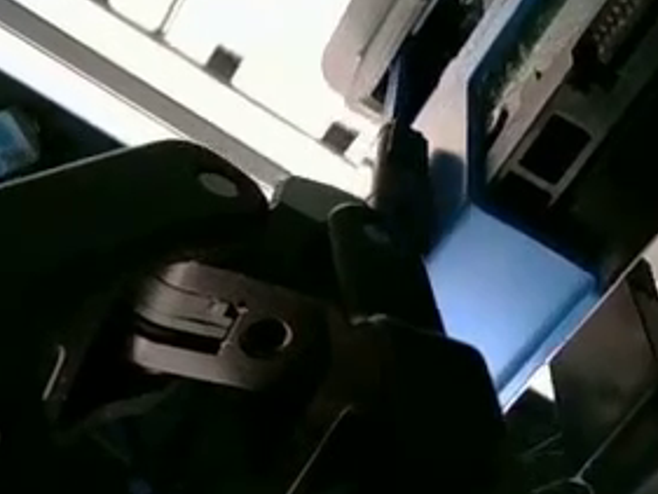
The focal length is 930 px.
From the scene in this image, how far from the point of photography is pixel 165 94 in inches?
11.20

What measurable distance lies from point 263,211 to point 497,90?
0.04 meters

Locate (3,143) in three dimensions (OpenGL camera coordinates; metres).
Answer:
(-0.396, 0.125, -1.195)

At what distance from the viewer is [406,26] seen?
24.0 cm

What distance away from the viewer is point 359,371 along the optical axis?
0.305 ft

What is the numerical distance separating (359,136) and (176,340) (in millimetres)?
180

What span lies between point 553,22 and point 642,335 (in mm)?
46

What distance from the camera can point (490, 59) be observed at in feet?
0.43

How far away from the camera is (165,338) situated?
107 mm

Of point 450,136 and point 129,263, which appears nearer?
point 129,263

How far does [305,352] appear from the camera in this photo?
0.11m

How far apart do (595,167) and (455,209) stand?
0.02 metres

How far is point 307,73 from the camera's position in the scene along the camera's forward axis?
0.27 metres

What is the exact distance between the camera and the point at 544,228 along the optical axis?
0.362ft

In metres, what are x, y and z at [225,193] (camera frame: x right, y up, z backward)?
(-0.012, 0.006, -0.112)

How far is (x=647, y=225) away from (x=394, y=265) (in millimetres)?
31

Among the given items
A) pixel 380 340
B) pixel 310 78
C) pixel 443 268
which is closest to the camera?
pixel 380 340

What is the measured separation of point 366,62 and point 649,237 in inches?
6.35

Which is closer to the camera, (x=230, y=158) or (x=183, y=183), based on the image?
(x=183, y=183)

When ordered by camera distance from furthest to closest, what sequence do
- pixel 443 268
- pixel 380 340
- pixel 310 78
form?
1. pixel 310 78
2. pixel 443 268
3. pixel 380 340

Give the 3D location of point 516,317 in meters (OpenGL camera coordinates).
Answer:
(0.024, -0.009, -0.116)

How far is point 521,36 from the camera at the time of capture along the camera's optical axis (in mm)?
126

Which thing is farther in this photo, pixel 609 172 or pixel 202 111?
pixel 202 111
